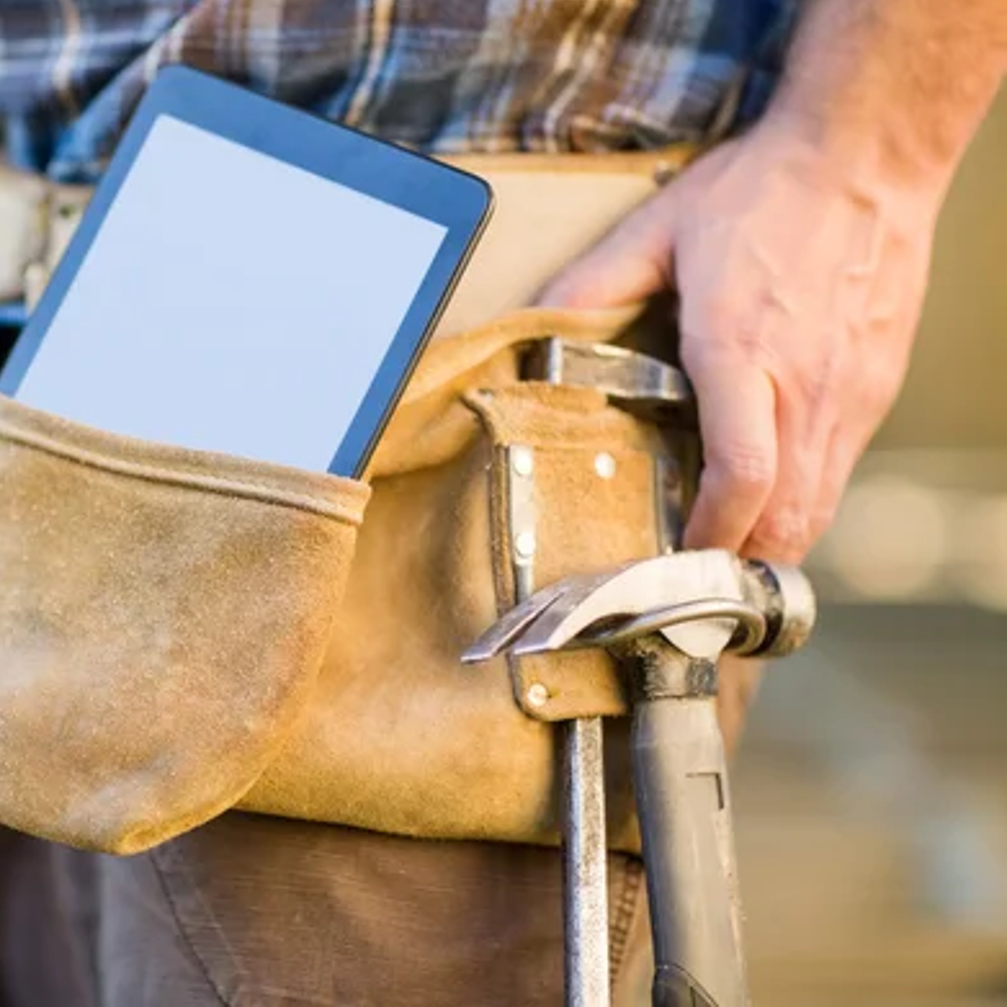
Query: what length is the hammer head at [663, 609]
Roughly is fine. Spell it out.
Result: twelve centimetres
